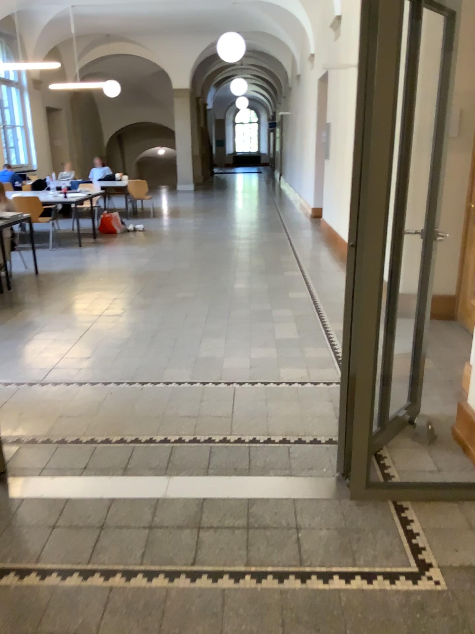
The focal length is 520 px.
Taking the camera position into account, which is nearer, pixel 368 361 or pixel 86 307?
pixel 368 361

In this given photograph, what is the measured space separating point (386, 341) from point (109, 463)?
4.76 feet

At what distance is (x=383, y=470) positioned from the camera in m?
2.45

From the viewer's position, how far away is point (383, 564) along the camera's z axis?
6.37 feet

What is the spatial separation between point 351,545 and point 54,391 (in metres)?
2.12

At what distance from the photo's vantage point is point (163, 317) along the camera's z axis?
186 inches

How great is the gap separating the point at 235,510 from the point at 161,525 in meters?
0.32

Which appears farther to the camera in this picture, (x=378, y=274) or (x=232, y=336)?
(x=232, y=336)

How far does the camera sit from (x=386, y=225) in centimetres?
200

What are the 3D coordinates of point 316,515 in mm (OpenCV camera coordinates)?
(338, 863, 2205)

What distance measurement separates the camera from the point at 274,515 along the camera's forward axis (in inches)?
87.0

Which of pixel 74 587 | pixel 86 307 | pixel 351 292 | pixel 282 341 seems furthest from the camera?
pixel 86 307

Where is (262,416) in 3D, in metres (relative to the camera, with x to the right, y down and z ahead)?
(0.15, 0.61, 3.03)

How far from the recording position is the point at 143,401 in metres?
3.22

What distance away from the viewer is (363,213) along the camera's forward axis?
6.64 feet

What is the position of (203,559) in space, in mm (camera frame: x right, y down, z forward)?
(-127, 940, 1973)

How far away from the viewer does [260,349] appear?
400 centimetres

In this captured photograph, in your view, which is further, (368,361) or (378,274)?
(368,361)

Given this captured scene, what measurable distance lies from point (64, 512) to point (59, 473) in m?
0.30

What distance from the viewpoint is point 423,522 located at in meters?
2.15

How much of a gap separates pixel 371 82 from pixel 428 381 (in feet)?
5.17

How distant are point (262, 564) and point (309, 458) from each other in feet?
2.41

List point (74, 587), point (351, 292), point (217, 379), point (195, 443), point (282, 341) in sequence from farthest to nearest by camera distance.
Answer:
point (282, 341), point (217, 379), point (195, 443), point (351, 292), point (74, 587)
